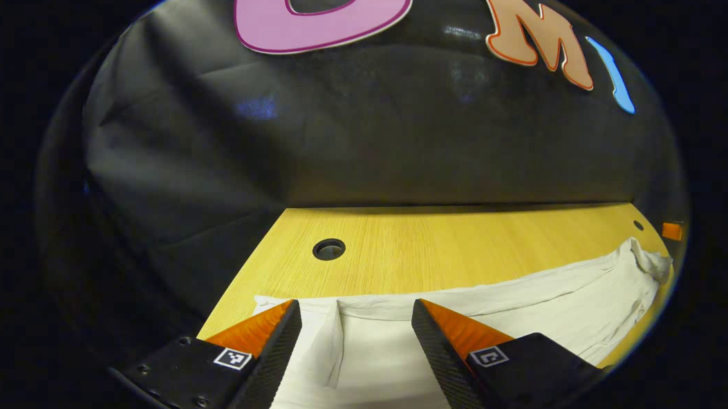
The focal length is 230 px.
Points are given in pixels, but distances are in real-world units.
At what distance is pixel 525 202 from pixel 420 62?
44.5cm

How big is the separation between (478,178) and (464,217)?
108 mm

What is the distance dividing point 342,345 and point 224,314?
0.730ft

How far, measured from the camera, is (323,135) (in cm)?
46.3

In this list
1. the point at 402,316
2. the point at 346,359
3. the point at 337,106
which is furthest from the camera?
the point at 337,106

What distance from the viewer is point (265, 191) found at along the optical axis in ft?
1.84

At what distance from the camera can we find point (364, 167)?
0.50 meters

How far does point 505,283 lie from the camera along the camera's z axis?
268 mm

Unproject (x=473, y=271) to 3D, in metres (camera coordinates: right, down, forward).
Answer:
(0.185, 0.125, 0.321)

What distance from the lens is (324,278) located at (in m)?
0.36

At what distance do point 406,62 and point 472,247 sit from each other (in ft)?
1.37

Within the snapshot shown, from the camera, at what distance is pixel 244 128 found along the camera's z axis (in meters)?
0.45

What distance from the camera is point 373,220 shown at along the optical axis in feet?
1.70

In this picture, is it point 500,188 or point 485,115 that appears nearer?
point 485,115

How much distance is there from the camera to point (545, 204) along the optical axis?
45.4cm

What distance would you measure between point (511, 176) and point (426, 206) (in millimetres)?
232

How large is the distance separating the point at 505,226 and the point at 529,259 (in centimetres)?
12.2

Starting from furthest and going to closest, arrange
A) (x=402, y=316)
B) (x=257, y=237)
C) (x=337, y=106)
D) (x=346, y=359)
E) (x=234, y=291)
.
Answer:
(x=257, y=237) → (x=337, y=106) → (x=234, y=291) → (x=402, y=316) → (x=346, y=359)

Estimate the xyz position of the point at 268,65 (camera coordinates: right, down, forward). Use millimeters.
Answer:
(-195, -336, 345)

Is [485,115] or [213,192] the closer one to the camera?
[485,115]

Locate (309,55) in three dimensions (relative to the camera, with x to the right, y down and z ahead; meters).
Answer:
(-0.103, -0.334, 0.331)

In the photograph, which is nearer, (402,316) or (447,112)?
(402,316)

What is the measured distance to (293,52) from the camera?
0.33 m
